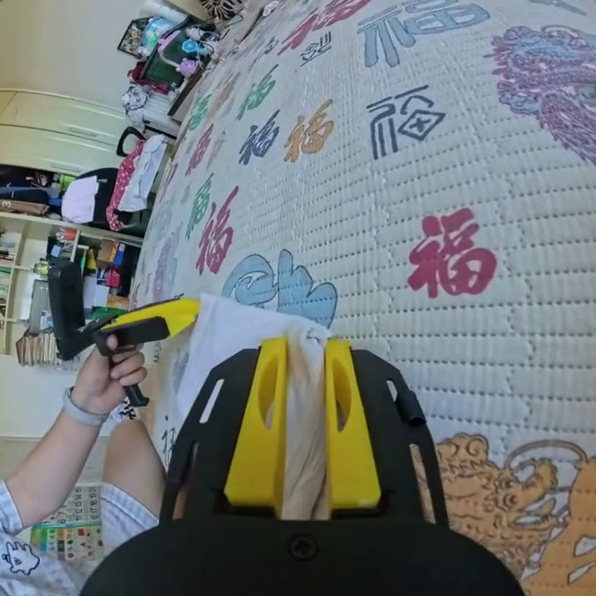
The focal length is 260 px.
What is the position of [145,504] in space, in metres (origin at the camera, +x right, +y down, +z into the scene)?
(-0.345, 0.433, 0.389)

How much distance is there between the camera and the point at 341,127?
20.3 cm

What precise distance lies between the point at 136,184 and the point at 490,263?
1639mm

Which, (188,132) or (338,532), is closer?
(338,532)

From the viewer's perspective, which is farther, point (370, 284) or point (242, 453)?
point (370, 284)

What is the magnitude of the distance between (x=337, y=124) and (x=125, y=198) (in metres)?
1.53

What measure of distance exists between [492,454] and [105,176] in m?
2.28

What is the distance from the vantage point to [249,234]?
27.0 centimetres

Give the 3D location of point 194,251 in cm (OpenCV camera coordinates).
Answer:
(-16.2, -7.7, 39.5)

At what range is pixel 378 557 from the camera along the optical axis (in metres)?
0.03

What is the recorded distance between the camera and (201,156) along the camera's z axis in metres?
0.52

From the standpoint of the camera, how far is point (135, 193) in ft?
4.07

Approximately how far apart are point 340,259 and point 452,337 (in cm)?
9.1

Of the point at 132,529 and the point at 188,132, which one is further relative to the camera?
the point at 188,132

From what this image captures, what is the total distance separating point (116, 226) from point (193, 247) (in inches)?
57.22

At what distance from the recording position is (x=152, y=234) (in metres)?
0.76

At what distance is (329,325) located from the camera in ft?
0.57

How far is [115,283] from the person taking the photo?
231.1cm

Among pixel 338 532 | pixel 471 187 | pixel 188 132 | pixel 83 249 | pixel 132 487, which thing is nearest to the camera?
pixel 338 532

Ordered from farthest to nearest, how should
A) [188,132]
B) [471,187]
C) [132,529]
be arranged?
1. [188,132]
2. [132,529]
3. [471,187]

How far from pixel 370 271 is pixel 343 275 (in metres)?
0.02

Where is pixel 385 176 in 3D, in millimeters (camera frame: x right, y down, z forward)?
(58, -83, 162)

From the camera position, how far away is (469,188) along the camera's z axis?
119 mm
